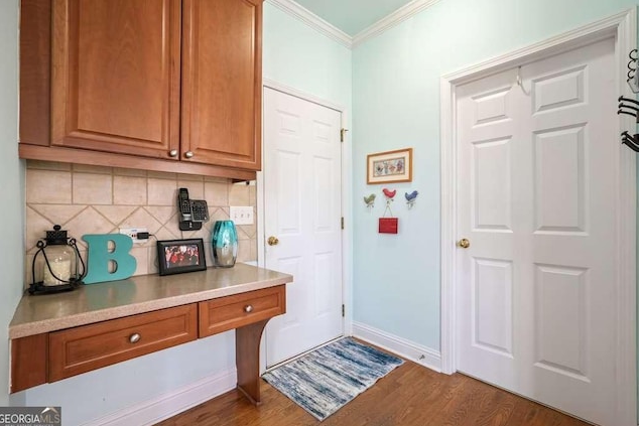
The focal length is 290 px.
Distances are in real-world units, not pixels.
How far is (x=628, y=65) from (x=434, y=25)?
116 centimetres

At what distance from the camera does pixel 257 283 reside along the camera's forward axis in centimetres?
143

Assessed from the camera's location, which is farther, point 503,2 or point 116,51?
point 503,2

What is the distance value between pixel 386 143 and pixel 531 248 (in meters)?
1.24

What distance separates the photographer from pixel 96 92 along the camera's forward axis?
1199mm

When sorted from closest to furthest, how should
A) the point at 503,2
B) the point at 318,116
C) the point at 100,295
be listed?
the point at 100,295
the point at 503,2
the point at 318,116

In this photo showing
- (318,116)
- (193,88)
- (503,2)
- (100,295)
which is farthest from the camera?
(318,116)

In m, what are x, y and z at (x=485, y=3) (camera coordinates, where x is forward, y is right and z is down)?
(1.87, 1.06, -1.34)

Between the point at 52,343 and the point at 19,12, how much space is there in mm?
1184

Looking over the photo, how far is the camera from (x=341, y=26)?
2.45m

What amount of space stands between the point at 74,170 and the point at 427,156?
6.90ft

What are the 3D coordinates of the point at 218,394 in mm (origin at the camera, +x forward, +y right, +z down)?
(1797, -623, 1115)

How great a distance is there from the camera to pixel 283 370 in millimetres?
2066

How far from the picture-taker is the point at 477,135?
77.1 inches

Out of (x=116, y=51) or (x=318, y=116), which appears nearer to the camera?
(x=116, y=51)

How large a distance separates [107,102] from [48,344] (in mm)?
933

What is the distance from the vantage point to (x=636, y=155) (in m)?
1.40

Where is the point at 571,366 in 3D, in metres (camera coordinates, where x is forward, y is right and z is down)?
(1.62, 1.40, 0.85)

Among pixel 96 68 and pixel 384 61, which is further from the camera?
pixel 384 61

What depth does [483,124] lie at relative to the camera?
194 centimetres

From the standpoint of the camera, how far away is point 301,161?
7.52ft

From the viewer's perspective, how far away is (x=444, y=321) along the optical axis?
205 cm

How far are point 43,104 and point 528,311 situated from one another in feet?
8.53
